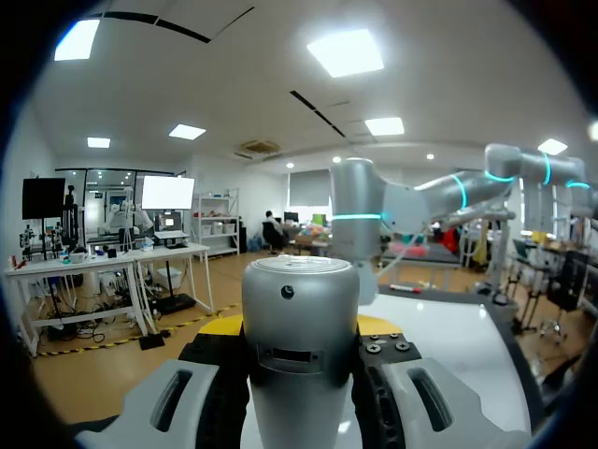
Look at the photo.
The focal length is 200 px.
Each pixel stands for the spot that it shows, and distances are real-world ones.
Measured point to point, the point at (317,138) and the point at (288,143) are 0.66 m apart.
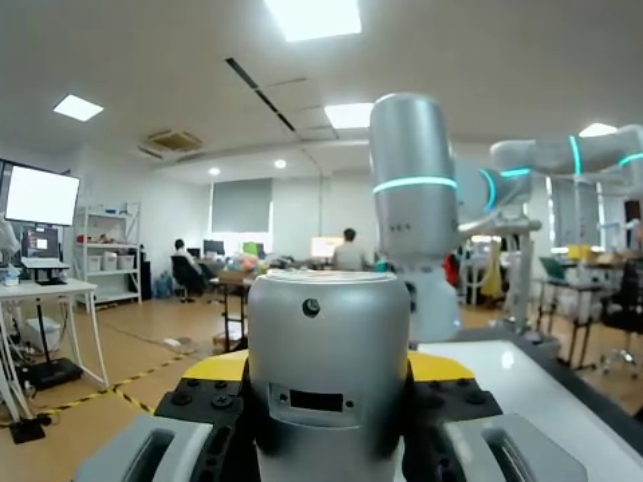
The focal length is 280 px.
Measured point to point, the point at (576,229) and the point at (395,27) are 4.25 m apart.
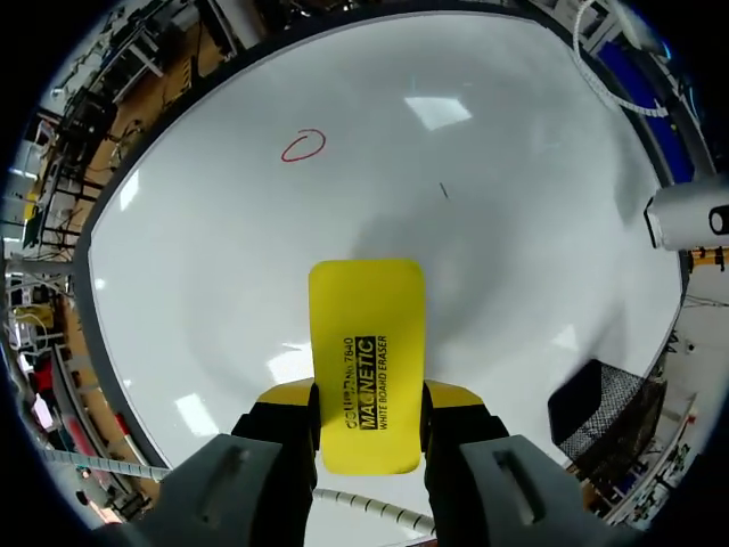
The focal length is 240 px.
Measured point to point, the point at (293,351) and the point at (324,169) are 0.13 m apart.
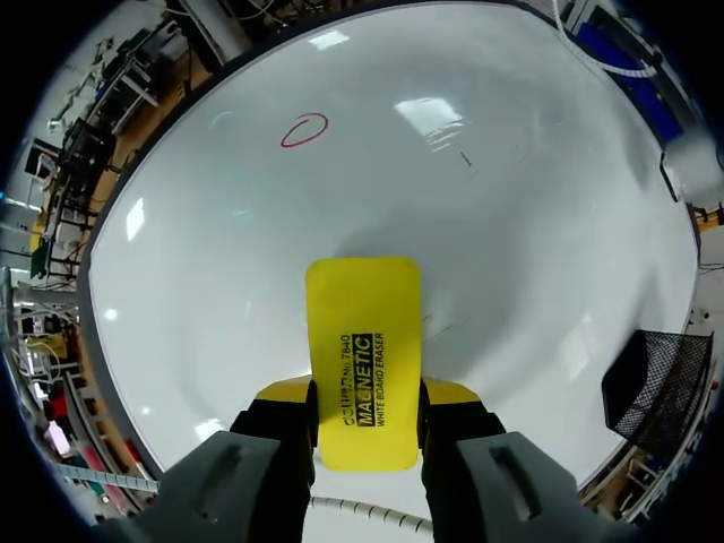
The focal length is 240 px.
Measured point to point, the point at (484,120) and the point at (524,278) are 0.11 m apart.
